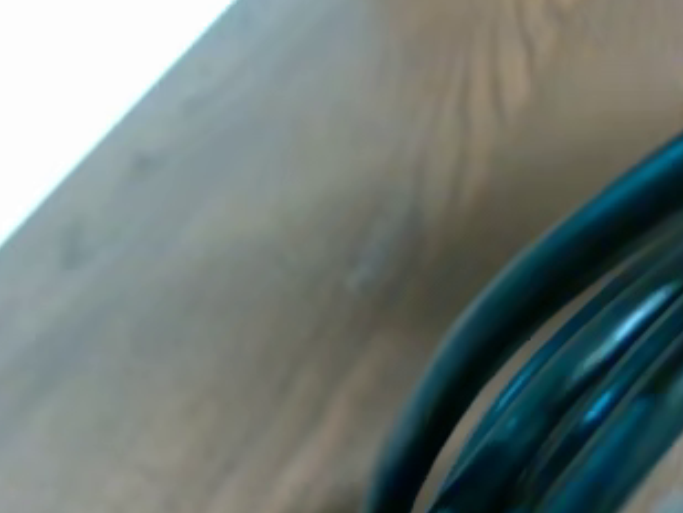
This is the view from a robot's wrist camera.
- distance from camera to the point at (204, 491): 32.4 cm
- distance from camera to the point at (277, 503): 30.5 cm
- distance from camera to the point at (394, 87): 50.8 cm
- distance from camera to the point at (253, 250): 43.6 cm
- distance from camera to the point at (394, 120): 47.9 cm
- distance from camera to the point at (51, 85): 57.4 cm
